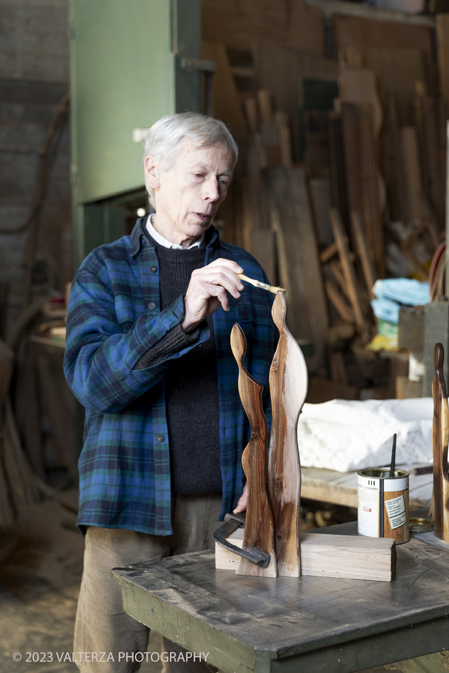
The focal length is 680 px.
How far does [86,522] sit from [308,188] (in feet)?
14.0

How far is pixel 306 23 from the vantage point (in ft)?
19.2

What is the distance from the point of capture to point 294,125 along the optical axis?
5656mm

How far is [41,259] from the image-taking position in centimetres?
521

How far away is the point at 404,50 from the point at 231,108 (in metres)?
1.80

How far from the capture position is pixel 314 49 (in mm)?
5926

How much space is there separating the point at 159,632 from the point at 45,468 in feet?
13.8

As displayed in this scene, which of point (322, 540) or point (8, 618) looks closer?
point (322, 540)

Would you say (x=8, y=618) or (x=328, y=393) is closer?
(x=8, y=618)

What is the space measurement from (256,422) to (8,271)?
433 centimetres

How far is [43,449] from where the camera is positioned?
509cm

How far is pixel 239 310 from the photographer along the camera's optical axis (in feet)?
5.36

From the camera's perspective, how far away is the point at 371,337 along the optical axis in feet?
16.0

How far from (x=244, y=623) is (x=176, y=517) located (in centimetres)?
62

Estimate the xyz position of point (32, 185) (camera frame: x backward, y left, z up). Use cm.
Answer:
(-514, 144, 114)

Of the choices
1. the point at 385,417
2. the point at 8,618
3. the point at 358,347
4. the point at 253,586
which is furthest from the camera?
the point at 358,347

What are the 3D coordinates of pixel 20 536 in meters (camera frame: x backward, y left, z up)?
(-4.06, 1.21, -1.19)

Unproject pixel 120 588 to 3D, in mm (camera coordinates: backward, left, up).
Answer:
(-1557, 237, -574)

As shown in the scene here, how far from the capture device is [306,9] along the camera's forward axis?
5.86 m

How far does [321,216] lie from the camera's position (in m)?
5.41

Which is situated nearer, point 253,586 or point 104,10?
point 253,586

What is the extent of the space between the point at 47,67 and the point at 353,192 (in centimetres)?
248

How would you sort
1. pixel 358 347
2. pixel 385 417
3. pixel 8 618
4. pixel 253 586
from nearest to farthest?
pixel 253 586
pixel 385 417
pixel 8 618
pixel 358 347
